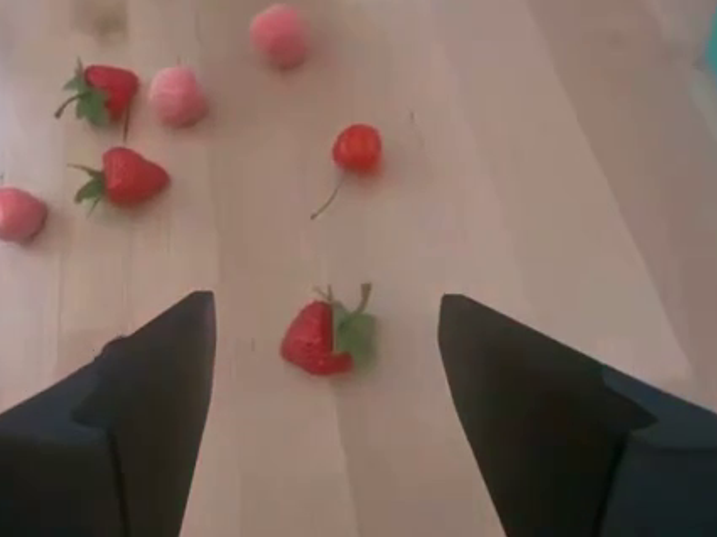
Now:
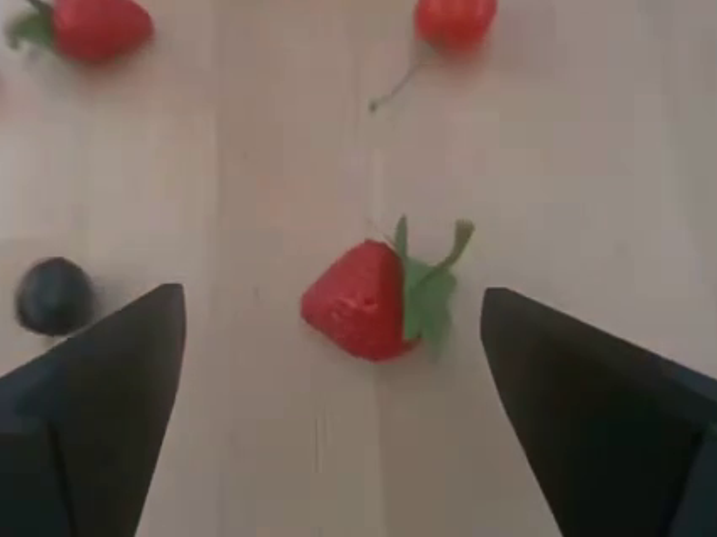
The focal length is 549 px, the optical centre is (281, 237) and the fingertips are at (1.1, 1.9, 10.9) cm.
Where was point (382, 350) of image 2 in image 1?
[329, 367]
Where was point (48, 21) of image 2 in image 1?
[100, 183]
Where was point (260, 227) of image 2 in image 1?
[250, 301]
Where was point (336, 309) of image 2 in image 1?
[299, 346]
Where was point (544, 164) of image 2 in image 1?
[422, 240]
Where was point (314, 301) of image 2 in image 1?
[286, 344]
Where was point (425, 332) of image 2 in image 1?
[354, 351]
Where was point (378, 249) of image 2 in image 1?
[320, 304]
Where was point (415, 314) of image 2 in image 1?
[343, 340]
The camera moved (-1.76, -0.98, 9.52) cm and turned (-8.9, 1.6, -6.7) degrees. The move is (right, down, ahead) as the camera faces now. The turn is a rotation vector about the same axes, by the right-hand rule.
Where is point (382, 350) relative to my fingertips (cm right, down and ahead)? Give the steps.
Same point in image 1: (329, 367)
Lens distortion: small
Without the rotation = (329, 367) rotated by (8.9, -1.6, 6.7) degrees = (302, 283)
Parallax in x = 302 - 382 = -80 px
Pixels from centre = 302 - 281 = 21 px
Depth = (focal length * move right - pixels from centre * move ahead) / parallax = (549 * (-1.76) - 21 * 9.52) / (-80) = (-966.24 - 199.92) / (-80) = -1166.16 / (-80) = 14.6 cm
Right of the camera = (x - centre x) * depth / focal length = (382 - 281) * 14.6 / 549 = 2.7 cm
Down from the camera = (y - centre y) * depth / focal length = (350 - 237) * 14.6 / 549 = 3.0 cm
Offset = (right, down, depth) - fingertips = (2.7, 3.0, 14.6) - (1.1, 1.9, 10.9) = (1.6, 1.1, 3.7) cm
Would the fingertips close on that exact spot? no
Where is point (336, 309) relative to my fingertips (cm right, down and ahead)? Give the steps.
Same point in image 1: (299, 346)
Lens distortion: small
Without the rotation = (299, 346) rotated by (8.9, -1.6, 6.7) degrees = (276, 260)
Parallax in x = 276 - 336 = -60 px
Pixels from centre = 276 - 281 = -5 px
Depth = (focal length * move right - pixels from centre * move ahead) / parallax = (549 * (-1.76) - (-5) * 9.52) / (-60) = (-966.24 - (-47.6)) / (-60) = -918.64 / (-60) = 15.3 cm
Right of the camera = (x - centre x) * depth / focal length = (336 - 281) * 15.3 / 549 = 1.5 cm
Down from the camera = (y - centre y) * depth / focal length = (309 - 237) * 15.3 / 549 = 2.0 cm
Offset = (right, down, depth) - fingertips = (1.5, 2.0, 15.3) - (1.1, 1.9, 10.9) = (0.4, 0.1, 4.4) cm
Would the fingertips close on that exact spot? no
